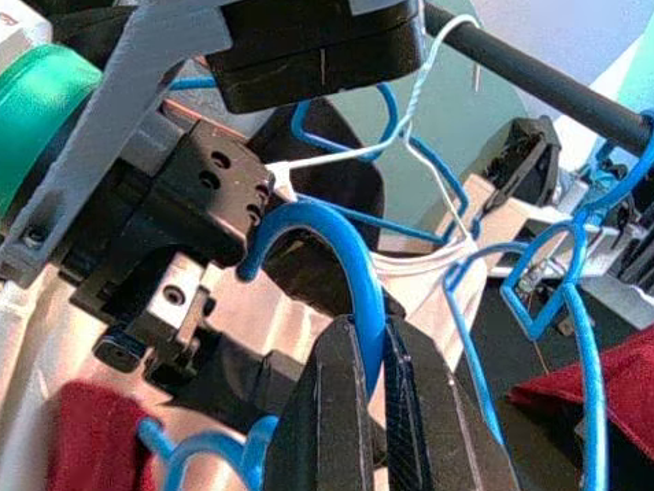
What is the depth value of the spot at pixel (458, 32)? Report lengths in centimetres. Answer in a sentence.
It's roughly 36.1 centimeters from the lens.

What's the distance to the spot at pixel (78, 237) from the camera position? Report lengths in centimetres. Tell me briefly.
13.8 centimeters or so.

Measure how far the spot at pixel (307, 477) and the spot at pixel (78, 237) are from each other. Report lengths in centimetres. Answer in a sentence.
I get 9.8 centimeters.

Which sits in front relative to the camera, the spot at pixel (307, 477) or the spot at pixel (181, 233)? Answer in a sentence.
That's the spot at pixel (307, 477).

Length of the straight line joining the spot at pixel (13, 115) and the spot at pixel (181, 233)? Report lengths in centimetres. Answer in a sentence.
I get 4.8 centimeters.

